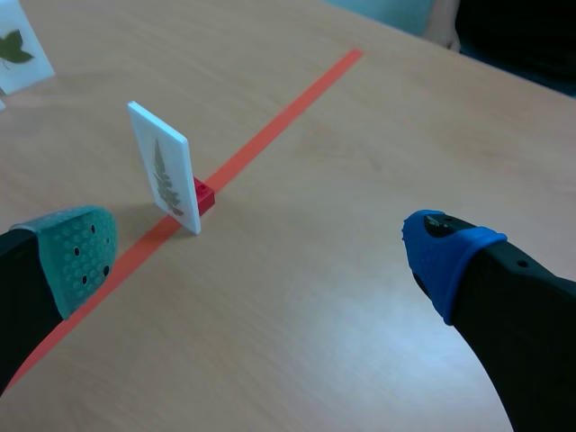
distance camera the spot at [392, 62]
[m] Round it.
0.49m, roughly.

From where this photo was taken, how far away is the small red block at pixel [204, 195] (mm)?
Approximately 333mm.

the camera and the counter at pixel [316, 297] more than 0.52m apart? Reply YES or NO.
NO

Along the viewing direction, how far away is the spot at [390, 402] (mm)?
260mm, roughly.

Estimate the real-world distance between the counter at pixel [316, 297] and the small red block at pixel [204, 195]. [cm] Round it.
It's about 14cm.

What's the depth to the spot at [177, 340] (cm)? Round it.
It's roughly 28cm from the lens.

